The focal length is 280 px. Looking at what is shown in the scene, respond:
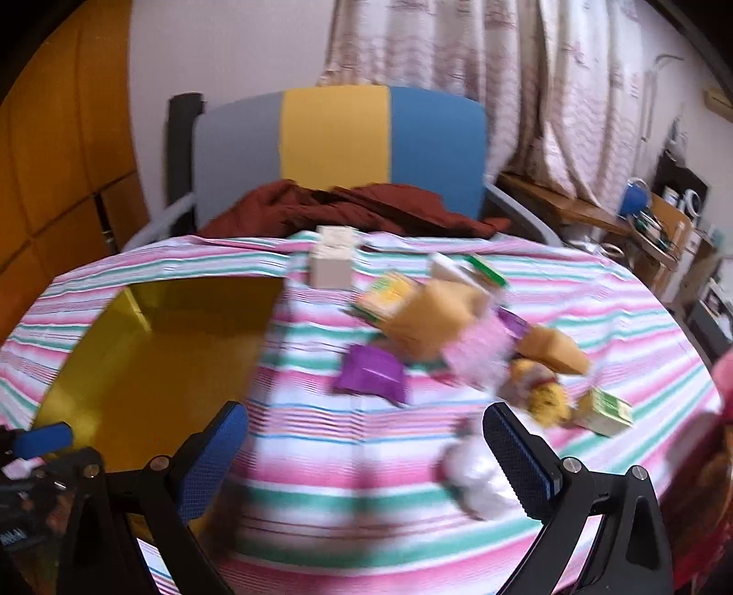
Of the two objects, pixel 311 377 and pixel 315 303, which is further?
pixel 315 303

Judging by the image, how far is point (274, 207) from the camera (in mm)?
581

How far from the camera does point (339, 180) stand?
89.3 cm

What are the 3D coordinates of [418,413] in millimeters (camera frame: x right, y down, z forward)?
(47, 82, 239)

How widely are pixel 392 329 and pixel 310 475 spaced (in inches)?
5.82

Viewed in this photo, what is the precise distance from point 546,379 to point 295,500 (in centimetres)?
23.1

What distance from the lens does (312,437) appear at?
21.4cm

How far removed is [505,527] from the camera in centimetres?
15.6

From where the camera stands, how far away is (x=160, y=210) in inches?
45.25

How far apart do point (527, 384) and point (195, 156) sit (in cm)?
120.5

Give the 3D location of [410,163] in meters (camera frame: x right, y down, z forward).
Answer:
(0.159, -0.550, 0.871)

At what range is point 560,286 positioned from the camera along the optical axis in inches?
16.39

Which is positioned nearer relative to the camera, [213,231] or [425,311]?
[425,311]

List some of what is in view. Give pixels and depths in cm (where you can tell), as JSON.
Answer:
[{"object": "white box", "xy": [331, 266], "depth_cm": 34.7}, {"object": "dark red cloth", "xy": [347, 211], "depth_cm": 57.5}, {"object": "small green-and-white box", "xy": [607, 412]}, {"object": "purple packet", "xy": [374, 380], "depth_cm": 23.8}, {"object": "cluttered shelf", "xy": [651, 220]}, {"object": "tan sponge-like block", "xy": [435, 321], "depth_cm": 24.6}]

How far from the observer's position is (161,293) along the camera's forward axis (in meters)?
0.317

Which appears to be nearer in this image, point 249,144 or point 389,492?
point 389,492

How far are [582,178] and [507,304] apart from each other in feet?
3.735

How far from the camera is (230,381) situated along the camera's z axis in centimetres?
25.8
